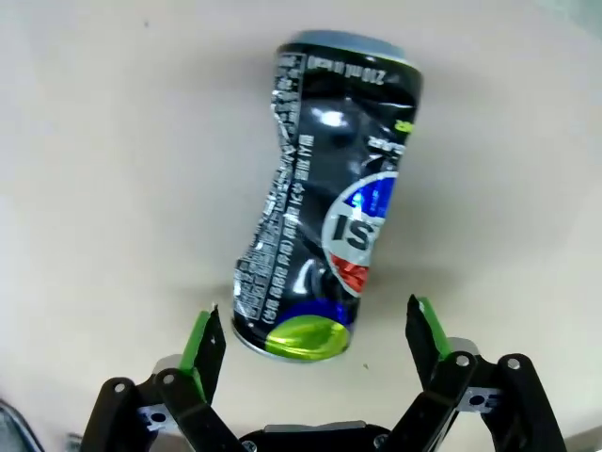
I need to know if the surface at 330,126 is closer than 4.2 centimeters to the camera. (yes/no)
no

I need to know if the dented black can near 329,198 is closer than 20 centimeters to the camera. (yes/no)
yes

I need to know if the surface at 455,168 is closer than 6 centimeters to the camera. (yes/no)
no

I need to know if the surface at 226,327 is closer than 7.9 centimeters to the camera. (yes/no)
no

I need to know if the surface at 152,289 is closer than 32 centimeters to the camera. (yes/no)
yes

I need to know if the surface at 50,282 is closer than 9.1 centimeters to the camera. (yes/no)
no

